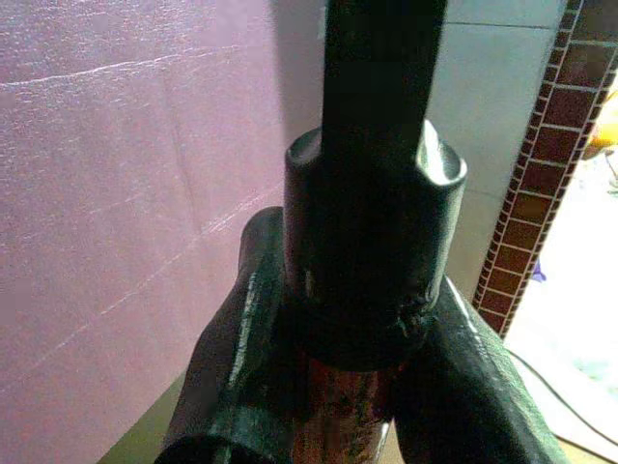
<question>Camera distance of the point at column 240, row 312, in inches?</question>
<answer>2.5 inches</answer>
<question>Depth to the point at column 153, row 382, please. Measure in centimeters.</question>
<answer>36.9 centimeters</answer>
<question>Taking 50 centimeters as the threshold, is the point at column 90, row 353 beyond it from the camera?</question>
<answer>no</answer>
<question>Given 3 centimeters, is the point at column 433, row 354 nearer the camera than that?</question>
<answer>no</answer>
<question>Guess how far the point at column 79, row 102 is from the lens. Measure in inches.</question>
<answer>10.1 inches</answer>
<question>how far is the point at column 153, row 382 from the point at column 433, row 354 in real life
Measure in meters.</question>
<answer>0.371 meters</answer>
